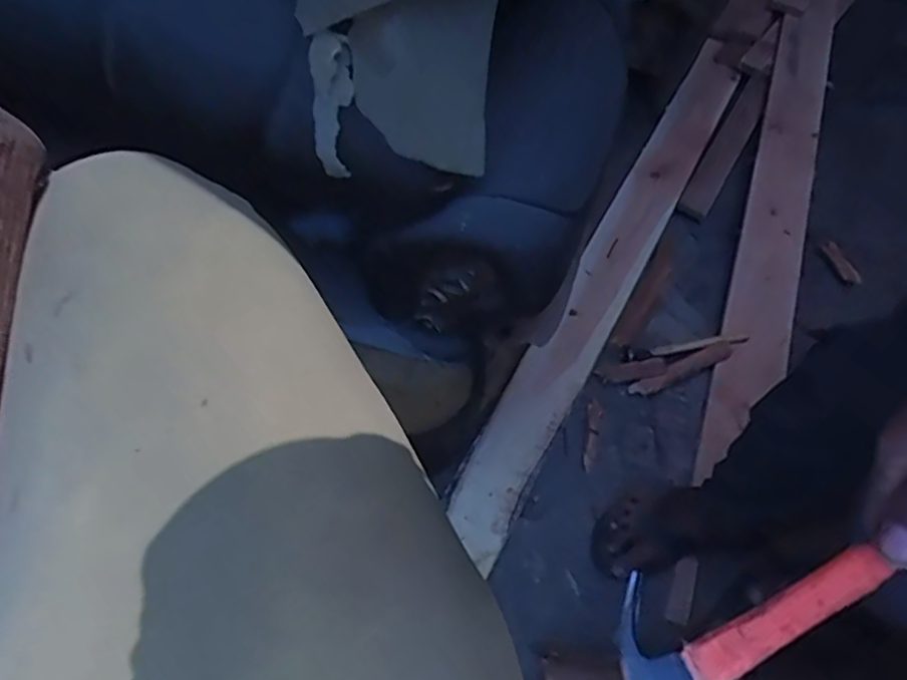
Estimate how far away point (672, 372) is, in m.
1.20
